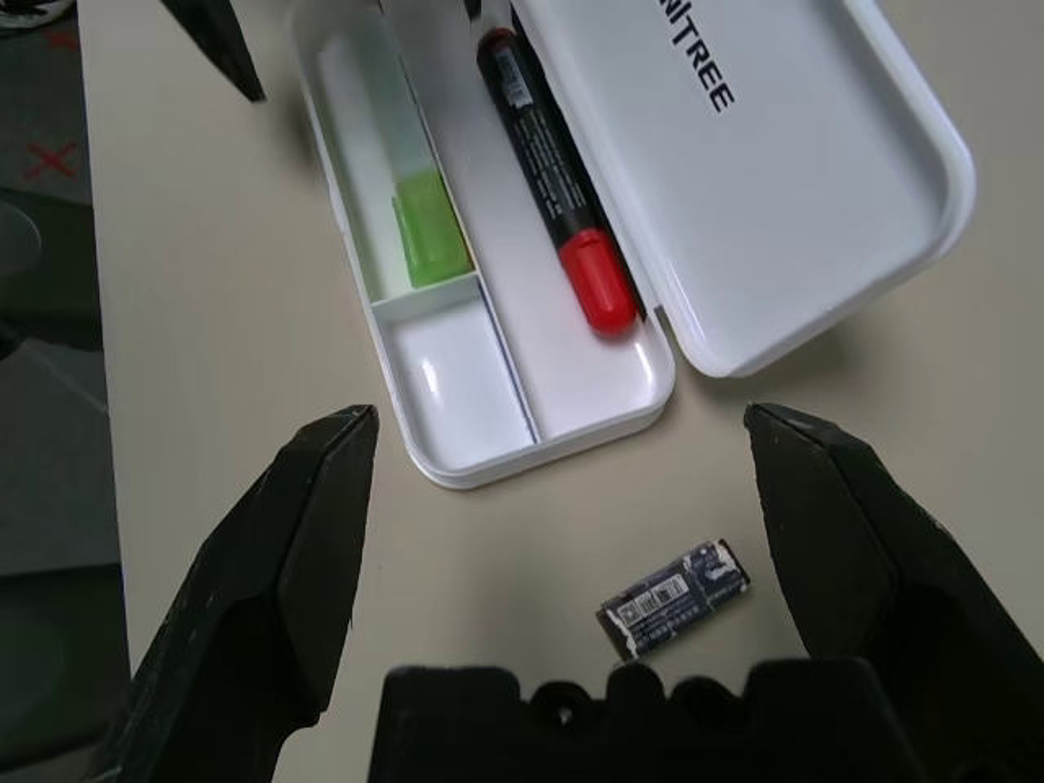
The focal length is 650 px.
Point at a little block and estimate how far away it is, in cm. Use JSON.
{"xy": [672, 597], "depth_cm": 17.9}
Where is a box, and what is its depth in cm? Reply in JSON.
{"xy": [555, 446], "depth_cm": 19.5}
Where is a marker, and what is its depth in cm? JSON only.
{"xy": [555, 181], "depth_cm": 21.6}
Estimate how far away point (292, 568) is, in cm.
7.8
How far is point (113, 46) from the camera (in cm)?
25.3
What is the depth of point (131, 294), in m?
0.220
